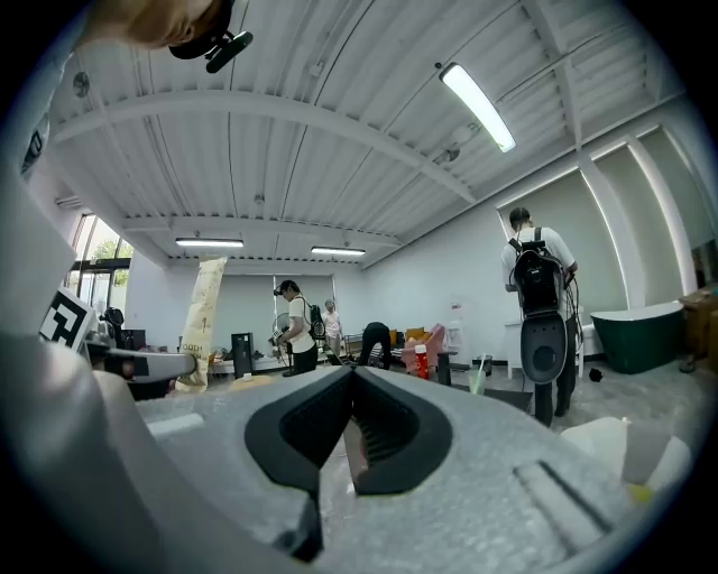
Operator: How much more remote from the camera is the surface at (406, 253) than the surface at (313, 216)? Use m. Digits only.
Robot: 1.24
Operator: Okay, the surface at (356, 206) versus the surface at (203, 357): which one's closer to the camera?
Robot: surface at (203, 357)
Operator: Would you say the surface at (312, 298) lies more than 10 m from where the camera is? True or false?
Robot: false
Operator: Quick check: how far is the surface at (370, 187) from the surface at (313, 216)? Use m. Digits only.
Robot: 1.09
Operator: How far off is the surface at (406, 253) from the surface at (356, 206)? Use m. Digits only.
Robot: 1.89
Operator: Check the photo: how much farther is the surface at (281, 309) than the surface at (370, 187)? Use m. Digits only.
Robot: 1.93
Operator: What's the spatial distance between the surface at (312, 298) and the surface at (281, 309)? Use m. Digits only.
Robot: 0.92
